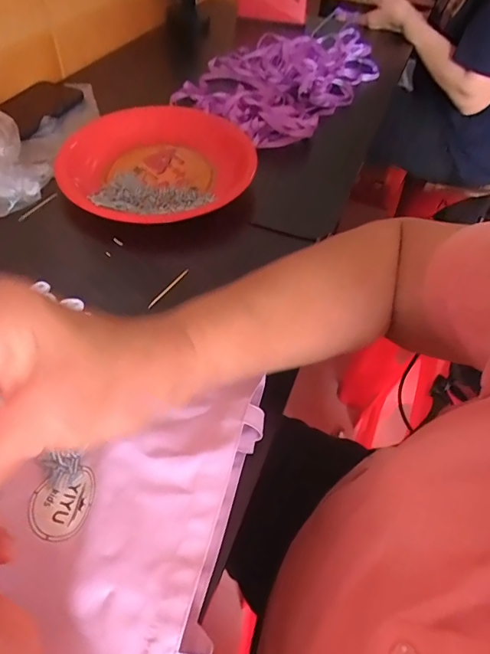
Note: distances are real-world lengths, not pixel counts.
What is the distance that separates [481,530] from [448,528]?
0.016 metres

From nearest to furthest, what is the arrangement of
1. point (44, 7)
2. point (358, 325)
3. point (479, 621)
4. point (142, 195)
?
point (479, 621), point (358, 325), point (142, 195), point (44, 7)

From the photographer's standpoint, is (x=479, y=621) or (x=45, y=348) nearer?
(x=45, y=348)

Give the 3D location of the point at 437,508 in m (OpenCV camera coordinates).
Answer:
(0.096, 0.090, 0.224)

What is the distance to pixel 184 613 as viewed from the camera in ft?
0.795

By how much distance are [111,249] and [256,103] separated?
0.321 metres

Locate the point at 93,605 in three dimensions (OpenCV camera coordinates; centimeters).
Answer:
(-8.3, 15.3, 24.7)

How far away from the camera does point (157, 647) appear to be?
23.2cm

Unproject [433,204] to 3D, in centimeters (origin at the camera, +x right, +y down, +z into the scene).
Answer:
(49.1, -32.0, 117.1)

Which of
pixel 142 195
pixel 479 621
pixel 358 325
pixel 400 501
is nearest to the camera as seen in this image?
pixel 479 621

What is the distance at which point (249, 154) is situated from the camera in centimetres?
53.6

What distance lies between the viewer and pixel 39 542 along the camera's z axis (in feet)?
0.918

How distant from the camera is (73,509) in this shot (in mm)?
291

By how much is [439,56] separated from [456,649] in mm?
919

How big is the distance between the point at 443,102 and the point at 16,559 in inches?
41.06

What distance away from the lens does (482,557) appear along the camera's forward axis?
0.201 meters

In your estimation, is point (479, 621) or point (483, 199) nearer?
point (479, 621)

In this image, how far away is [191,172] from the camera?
21.82 inches

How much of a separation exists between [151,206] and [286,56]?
389 mm

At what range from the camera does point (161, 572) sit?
255 millimetres

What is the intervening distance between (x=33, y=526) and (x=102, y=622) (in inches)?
3.16

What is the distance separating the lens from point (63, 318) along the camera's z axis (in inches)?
6.57

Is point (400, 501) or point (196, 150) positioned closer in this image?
point (400, 501)
